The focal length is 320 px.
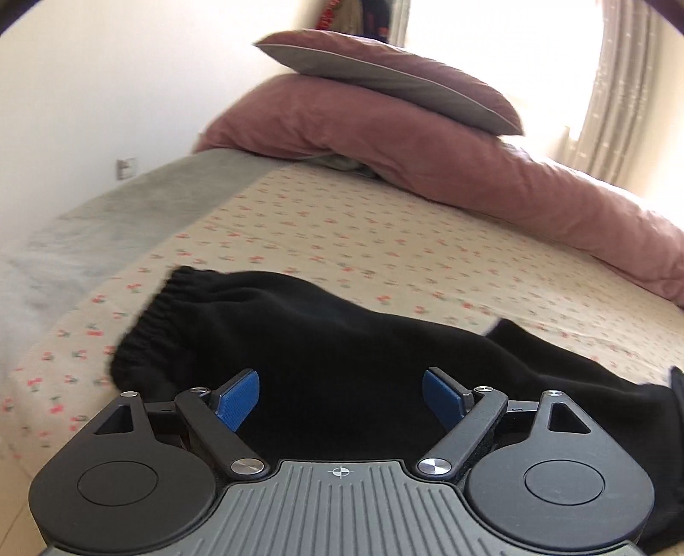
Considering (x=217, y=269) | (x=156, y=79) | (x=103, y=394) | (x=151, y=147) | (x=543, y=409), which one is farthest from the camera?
(x=151, y=147)

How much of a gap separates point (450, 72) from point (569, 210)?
15.75 inches

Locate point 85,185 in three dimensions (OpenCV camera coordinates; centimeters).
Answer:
(-92.3, -40.0, 81.4)

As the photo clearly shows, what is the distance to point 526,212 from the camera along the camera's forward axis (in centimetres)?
57.5

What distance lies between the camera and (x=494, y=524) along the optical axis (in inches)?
1.60

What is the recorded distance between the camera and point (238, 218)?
43.0 cm

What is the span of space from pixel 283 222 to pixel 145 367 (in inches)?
12.65

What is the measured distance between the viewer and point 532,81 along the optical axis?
5.418 ft

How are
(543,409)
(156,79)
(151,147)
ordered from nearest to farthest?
1. (543,409)
2. (156,79)
3. (151,147)

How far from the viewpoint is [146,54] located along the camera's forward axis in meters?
0.777

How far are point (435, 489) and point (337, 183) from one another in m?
0.603

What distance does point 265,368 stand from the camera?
0.614 feet

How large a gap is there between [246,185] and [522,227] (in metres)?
0.570

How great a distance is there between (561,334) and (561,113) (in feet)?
7.768

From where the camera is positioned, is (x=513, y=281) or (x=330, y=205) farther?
(x=330, y=205)

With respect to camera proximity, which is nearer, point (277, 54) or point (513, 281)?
point (513, 281)

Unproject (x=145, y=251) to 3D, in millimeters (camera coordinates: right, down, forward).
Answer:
(-238, -55, 330)

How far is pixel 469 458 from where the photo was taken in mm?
64

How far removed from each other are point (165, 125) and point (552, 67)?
2.529 meters

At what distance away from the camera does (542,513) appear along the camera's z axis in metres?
0.040

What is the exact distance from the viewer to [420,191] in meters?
0.620

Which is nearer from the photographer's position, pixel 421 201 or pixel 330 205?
pixel 330 205

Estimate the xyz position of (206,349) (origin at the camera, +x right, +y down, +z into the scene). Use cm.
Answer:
(-8.5, 3.2, 18.4)
